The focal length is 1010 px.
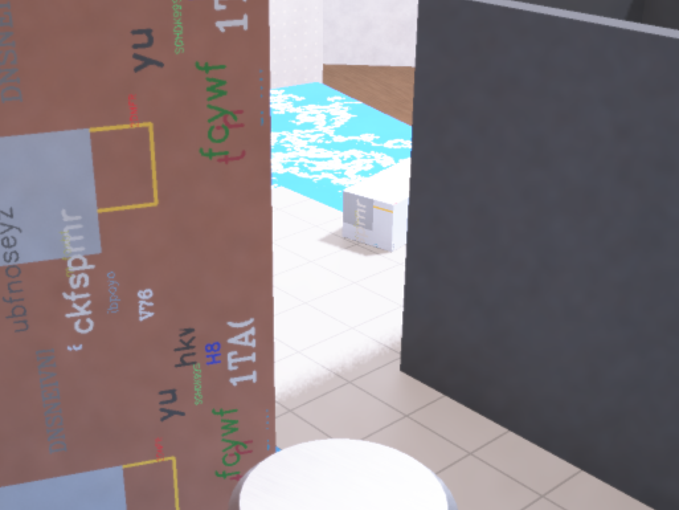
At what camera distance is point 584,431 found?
0.512 metres

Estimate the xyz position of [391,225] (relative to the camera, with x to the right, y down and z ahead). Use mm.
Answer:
(37, -21, 743)

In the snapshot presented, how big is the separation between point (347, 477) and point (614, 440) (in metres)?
0.211

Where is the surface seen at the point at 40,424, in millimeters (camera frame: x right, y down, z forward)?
(-117, 66, 387)

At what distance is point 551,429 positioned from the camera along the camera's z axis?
0.528 meters

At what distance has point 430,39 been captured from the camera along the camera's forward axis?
51.2 cm

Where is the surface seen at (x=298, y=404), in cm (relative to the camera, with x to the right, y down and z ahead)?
(-2.3, 8.4, 56.8)

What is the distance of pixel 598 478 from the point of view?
514 mm

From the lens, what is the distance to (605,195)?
1.522ft

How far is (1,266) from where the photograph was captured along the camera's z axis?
1.168ft

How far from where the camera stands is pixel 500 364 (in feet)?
1.775

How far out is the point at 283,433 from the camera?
0.542 meters

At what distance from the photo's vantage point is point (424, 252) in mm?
559
